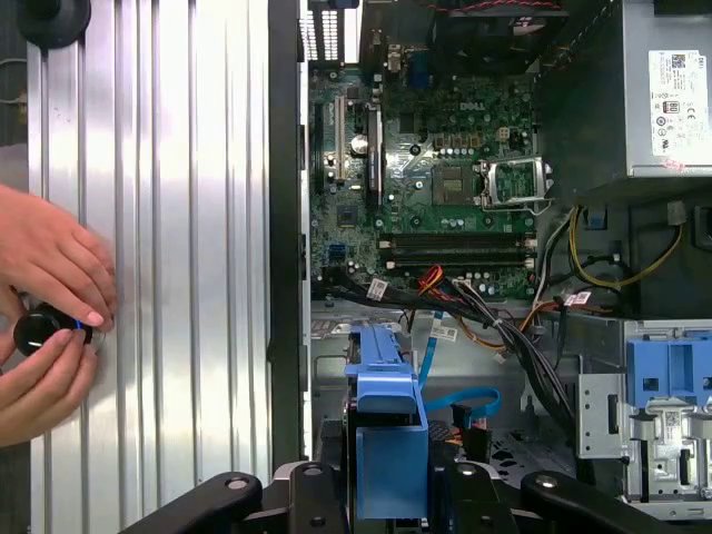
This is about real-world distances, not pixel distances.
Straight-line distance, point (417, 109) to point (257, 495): 42.9 centimeters.
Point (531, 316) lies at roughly 43.7 centimeters from the camera.
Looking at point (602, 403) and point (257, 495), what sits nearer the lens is point (257, 495).
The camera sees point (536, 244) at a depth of 44.2 centimeters.
